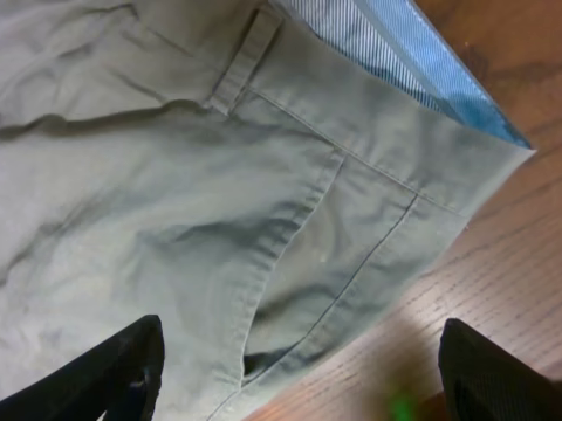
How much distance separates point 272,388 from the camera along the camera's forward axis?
0.23m

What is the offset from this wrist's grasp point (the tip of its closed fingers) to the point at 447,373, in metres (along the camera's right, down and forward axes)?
(0.035, 0.005, -0.006)

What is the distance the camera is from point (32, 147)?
207 mm

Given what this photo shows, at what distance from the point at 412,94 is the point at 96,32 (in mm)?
154

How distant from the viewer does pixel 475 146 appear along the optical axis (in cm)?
17.8

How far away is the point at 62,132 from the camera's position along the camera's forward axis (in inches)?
7.96

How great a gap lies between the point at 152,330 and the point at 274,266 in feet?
0.41

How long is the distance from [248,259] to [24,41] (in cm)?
15.5

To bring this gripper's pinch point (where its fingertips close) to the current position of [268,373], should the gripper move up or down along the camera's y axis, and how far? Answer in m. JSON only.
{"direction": "down", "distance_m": 0.065}

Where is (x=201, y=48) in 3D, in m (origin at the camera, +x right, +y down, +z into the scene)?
(-0.037, -0.077, 0.183)

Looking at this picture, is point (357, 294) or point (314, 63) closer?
point (314, 63)

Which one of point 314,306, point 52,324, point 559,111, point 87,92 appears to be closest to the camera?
point 559,111

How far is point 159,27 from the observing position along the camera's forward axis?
18.2 centimetres

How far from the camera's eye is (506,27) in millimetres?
166

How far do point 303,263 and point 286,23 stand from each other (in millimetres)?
122

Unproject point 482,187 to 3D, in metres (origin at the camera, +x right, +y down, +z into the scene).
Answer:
(0.101, -0.011, 0.183)

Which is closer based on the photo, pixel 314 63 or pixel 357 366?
pixel 314 63

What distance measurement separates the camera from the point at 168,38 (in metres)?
0.18

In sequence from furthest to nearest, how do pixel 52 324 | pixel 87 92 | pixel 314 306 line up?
1. pixel 52 324
2. pixel 314 306
3. pixel 87 92

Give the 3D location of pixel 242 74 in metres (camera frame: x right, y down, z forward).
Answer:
(-0.018, -0.066, 0.184)

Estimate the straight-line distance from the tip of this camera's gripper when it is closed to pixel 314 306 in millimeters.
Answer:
126

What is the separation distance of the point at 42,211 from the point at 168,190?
0.242 ft

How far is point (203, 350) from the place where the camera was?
23.4cm

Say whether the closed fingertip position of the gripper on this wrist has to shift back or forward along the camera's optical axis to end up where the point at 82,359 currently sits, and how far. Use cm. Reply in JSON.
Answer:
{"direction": "back", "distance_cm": 2.3}

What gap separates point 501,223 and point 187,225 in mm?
167

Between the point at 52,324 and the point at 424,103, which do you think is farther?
the point at 52,324

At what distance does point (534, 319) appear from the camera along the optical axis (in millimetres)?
206
